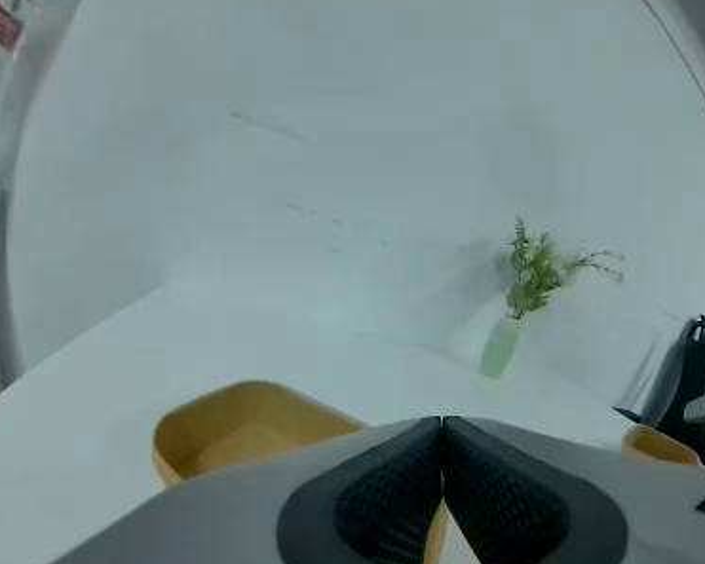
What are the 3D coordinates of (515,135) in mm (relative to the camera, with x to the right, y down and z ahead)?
(339, -329, 516)

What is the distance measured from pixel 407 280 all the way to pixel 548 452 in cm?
49.9

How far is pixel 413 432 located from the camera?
0.310 ft

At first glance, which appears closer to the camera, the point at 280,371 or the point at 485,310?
the point at 280,371

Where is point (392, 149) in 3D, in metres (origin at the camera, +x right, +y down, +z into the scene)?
(0.064, -0.244, 0.498)

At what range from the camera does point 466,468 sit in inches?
3.24

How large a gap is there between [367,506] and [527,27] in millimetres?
861

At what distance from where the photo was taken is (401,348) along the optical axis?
1.798 feet

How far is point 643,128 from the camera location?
552 millimetres

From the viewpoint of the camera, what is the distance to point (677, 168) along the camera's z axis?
0.61 meters

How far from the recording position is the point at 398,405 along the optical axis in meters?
0.35

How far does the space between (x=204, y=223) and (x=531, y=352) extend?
0.79m

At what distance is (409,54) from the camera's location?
1.502ft

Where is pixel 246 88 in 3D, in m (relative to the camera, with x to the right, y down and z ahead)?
(-0.197, -0.322, 0.447)

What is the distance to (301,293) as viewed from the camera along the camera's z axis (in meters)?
0.54

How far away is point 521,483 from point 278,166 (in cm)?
52.3

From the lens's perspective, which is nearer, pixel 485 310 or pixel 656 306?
pixel 485 310

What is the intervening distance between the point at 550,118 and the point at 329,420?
29.47 inches

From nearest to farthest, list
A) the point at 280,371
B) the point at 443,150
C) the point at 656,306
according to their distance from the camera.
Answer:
the point at 280,371
the point at 443,150
the point at 656,306

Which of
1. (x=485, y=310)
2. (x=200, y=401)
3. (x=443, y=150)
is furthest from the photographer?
(x=485, y=310)

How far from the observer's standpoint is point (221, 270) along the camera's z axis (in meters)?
0.51

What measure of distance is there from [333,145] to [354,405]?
415 millimetres

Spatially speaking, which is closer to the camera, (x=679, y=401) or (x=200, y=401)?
(x=200, y=401)
